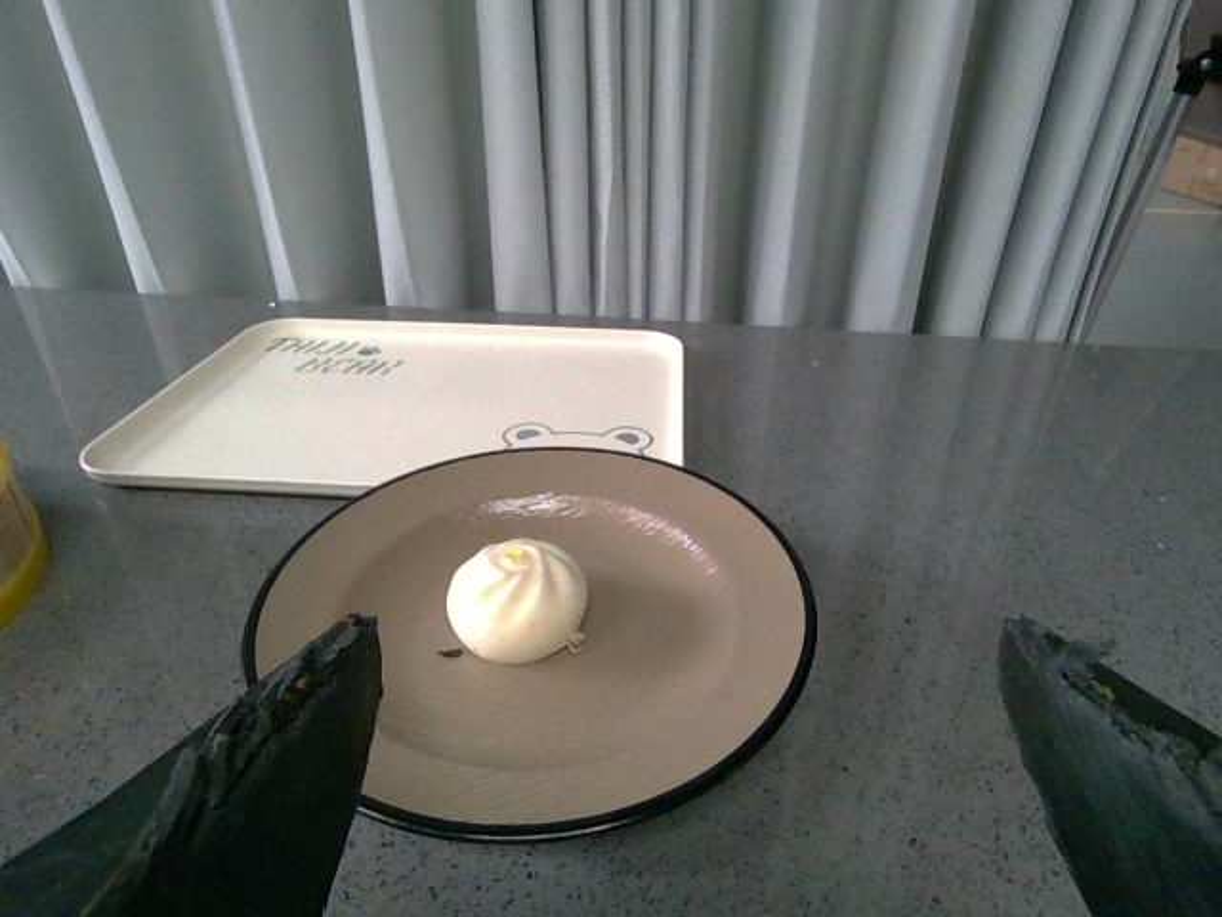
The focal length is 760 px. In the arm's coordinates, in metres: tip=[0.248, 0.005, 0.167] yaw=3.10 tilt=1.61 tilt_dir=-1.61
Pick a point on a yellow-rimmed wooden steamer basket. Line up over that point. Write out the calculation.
Yellow-rimmed wooden steamer basket: pixel (23, 543)
Where the gripper would land: below the image
Offset right in the image ~ -0.307 m
Offset up in the image ~ 0.236 m
Image right, in the arm's axes = (cos(yaw), sin(yaw)) = (cos(3.10), sin(3.10)) = (-0.999, 0.042)
Image up, in the arm's axes = (-sin(yaw), cos(yaw)) = (-0.042, -0.999)
Move = offset right * image right + offset up * image up = -0.307 * (-0.999, 0.042) + 0.236 * (-0.042, -0.999) = (0.297, -0.249) m
New position = tip + move = (0.248, 0.005) + (0.297, -0.249) = (0.545, -0.244) m
Length of the move = sqrt(0.297**2 + (-0.249)**2) = 0.388 m
Lined up already (within 0.02 m)? 0.388 >= 0.02, so no
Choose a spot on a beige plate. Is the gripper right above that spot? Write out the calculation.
Beige plate: pixel (575, 744)
Where the gripper would land: below the image
Offset right in the image ~ -0.026 m
Offset up in the image ~ 0.123 m
Image right, in the arm's axes = (cos(yaw), sin(yaw)) = (cos(3.10), sin(3.10)) = (-0.999, 0.042)
Image up, in the arm's axes = (-sin(yaw), cos(yaw)) = (-0.042, -0.999)
Move = offset right * image right + offset up * image up = -0.026 * (-0.999, 0.042) + 0.123 * (-0.042, -0.999) = (0.021, -0.124) m
New position = tip + move = (0.248, 0.005) + (0.021, -0.124) = (0.269, -0.119) m
Length of the move = sqrt(0.021**2 + (-0.124)**2) = 0.126 m
Lined up (within 0.02 m)? 0.126 >= 0.02, so no
